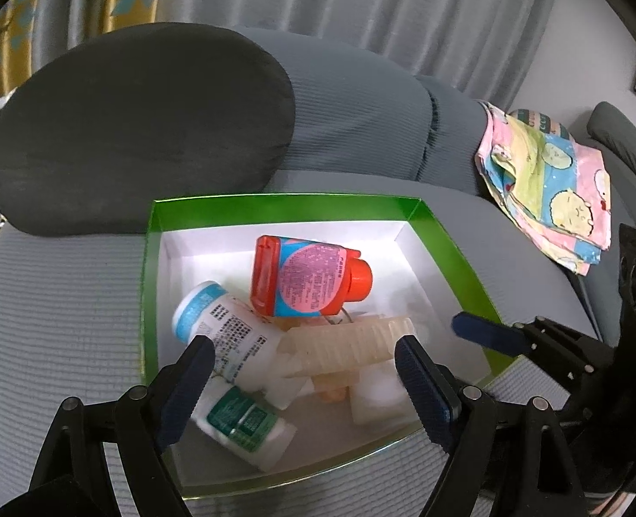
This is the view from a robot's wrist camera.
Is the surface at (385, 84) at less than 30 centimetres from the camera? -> nope
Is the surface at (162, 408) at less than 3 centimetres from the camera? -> nope
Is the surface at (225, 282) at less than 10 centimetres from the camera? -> nope
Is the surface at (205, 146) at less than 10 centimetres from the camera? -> nope
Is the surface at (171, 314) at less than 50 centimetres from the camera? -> yep
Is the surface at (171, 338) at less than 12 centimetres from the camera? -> nope
